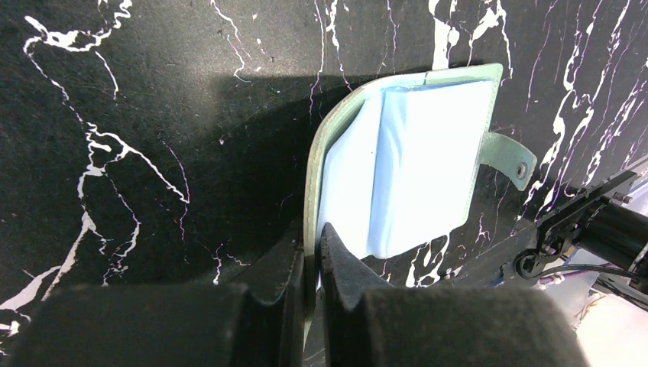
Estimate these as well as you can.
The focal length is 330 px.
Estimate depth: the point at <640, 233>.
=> 13.3 in
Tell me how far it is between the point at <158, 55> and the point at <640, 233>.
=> 18.1 in
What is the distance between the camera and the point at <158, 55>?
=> 3.9 in
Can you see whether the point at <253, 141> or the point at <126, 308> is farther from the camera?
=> the point at <253, 141>
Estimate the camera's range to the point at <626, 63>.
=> 10.7 in
